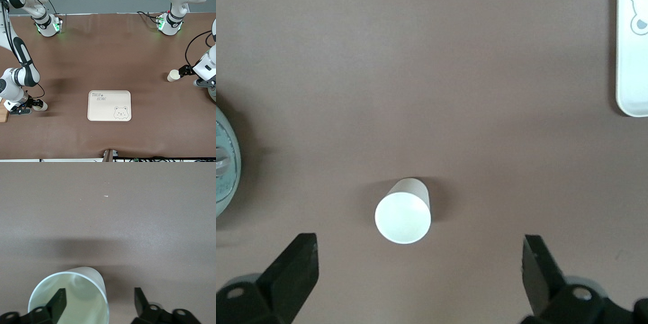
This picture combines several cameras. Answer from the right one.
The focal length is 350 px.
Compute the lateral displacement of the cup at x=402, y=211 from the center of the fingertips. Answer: left by 1.7 in
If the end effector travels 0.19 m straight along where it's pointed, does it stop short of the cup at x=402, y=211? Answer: yes
